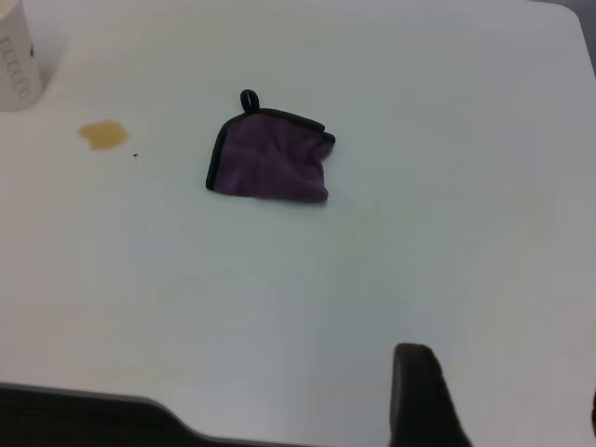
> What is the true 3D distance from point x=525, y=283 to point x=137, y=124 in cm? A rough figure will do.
42 cm
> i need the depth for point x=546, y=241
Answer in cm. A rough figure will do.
55 cm
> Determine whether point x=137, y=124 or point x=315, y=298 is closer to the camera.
point x=315, y=298
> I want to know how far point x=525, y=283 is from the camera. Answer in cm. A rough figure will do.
53 cm
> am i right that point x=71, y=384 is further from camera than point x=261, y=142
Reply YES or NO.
NO
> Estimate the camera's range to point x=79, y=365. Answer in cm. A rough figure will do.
47 cm
